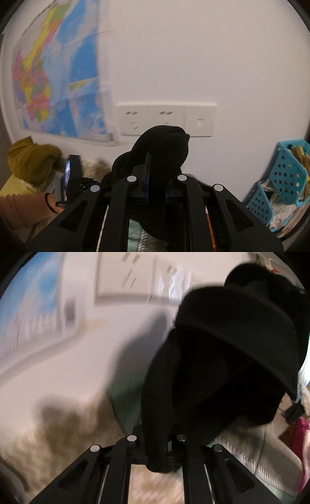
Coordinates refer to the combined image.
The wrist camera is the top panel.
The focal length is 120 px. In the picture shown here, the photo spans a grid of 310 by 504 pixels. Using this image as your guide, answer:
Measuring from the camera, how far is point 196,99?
0.268 m

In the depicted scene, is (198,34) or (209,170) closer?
(198,34)

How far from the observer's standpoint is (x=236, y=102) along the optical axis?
25.3 centimetres

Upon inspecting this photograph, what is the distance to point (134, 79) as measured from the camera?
27.0 centimetres

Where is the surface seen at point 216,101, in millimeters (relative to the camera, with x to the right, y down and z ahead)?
(149, -57, 262)

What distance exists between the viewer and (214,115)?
0.274 metres

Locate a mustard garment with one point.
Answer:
(31, 161)

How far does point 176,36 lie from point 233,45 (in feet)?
0.471

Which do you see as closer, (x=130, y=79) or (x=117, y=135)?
(x=130, y=79)

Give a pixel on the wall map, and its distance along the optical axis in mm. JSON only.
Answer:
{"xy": [58, 77], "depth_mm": 284}

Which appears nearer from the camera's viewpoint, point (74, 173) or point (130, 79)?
point (74, 173)

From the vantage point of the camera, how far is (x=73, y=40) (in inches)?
9.14

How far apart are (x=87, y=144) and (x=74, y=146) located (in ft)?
0.273

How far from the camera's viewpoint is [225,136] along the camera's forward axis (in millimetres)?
291

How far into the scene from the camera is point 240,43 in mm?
189

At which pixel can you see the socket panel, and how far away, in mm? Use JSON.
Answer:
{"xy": [167, 120], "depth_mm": 297}

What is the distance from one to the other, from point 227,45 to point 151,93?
0.753ft

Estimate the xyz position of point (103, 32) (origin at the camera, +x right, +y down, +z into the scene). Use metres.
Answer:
(-0.135, -0.245, 0.224)

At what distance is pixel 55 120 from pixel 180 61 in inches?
19.14

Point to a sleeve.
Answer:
[21, 207]

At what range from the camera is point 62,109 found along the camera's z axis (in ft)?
1.079
